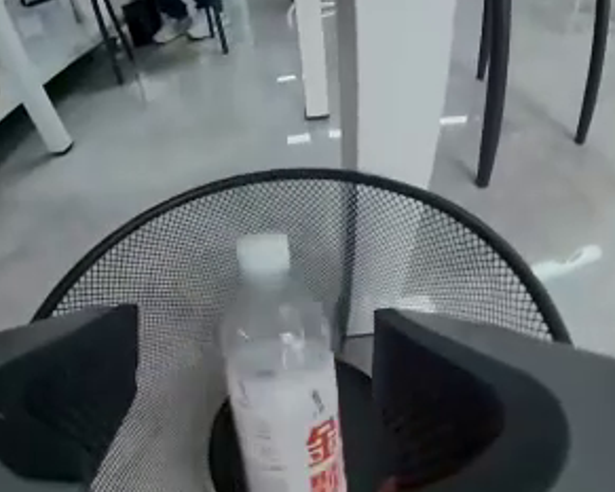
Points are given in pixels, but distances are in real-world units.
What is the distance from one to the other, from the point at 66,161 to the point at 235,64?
66.6cm

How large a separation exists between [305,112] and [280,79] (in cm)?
25.2

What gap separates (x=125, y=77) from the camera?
104.7cm

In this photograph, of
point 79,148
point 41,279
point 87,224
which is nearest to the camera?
point 41,279

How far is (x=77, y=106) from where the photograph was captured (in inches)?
36.09

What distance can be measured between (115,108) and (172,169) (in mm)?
500

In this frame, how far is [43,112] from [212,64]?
0.63 meters

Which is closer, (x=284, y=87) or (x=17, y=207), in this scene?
(x=17, y=207)

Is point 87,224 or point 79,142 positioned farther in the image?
point 79,142

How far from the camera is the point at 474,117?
656mm

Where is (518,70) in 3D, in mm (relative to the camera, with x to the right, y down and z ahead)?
(644, -463, 775)

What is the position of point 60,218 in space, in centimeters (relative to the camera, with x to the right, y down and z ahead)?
(-51.4, -3.0, 55.0)

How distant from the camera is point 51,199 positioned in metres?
0.59

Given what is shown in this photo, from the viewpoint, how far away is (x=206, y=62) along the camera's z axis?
1.03 metres

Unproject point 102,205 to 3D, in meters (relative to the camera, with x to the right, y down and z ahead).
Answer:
(-0.417, -0.064, 0.567)

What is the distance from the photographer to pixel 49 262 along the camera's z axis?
1.576ft

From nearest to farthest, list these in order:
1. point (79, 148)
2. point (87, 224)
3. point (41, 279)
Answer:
1. point (41, 279)
2. point (87, 224)
3. point (79, 148)

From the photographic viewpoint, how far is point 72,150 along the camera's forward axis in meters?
0.71

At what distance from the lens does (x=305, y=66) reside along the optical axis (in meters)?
0.59

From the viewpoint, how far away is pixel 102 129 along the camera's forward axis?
2.544 ft

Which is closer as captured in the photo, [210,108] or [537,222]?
[537,222]

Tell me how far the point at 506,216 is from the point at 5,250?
935 mm

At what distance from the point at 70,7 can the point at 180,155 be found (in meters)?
1.16
